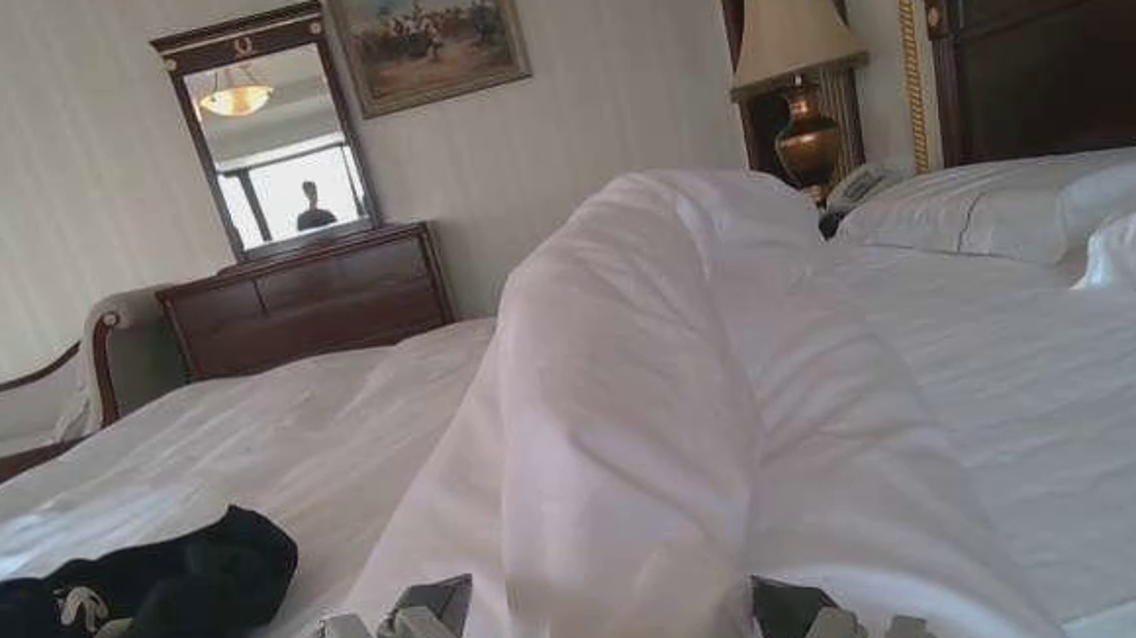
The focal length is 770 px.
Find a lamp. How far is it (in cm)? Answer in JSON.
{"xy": [234, 98], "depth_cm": 332.2}
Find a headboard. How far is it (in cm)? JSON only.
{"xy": [1068, 49], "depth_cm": 155.5}
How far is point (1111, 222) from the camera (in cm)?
98.6
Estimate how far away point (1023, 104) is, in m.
1.72
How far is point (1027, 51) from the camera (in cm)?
166.3
